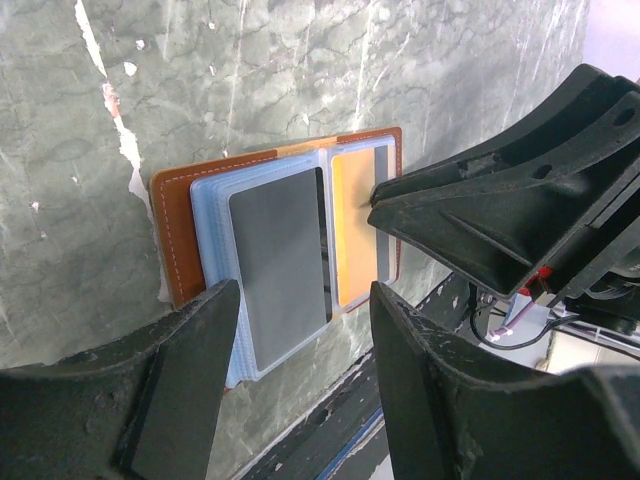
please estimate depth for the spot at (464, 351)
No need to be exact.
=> Around 0.08 m
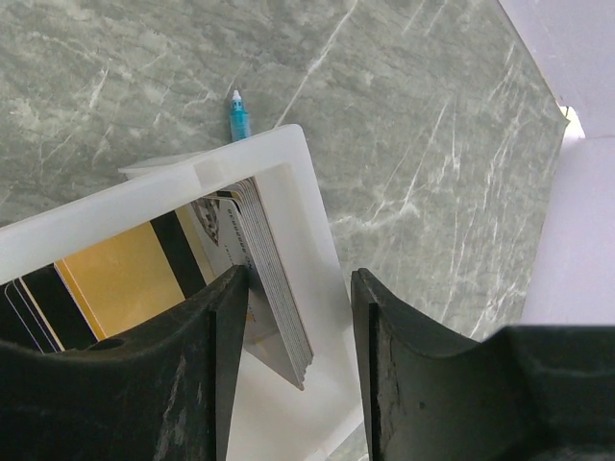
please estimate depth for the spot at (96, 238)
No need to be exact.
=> Around 0.09 m
